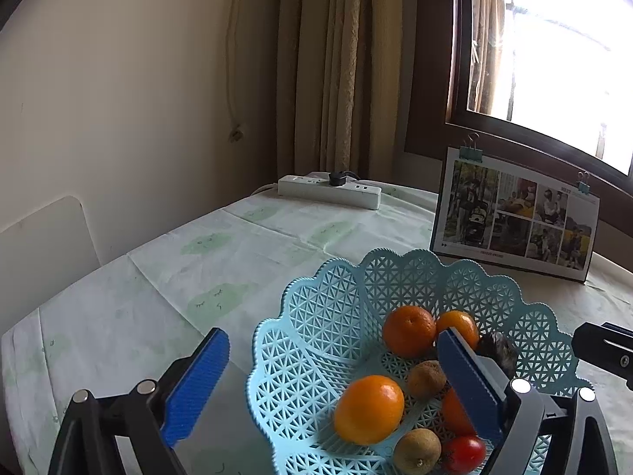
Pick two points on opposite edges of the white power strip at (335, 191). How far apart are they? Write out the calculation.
True size ≈ 18.6 cm
Edge pixels: (278, 182), (380, 198)
Size in pixels = √((380 − 278)² + (198 − 182)²) = 103 px
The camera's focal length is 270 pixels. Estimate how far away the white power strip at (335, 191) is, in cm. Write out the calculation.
Depth = focal length × true size ÷ size in pixels = 270 × 18.6 ÷ 103 = 48.8 cm
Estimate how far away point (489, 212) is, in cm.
30.6
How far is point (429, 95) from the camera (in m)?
0.65
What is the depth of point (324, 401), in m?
0.15
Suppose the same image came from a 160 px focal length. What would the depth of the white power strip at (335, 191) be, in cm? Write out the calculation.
Depth = focal length × true size ÷ size in pixels = 160 × 18.6 ÷ 103 = 28.9 cm
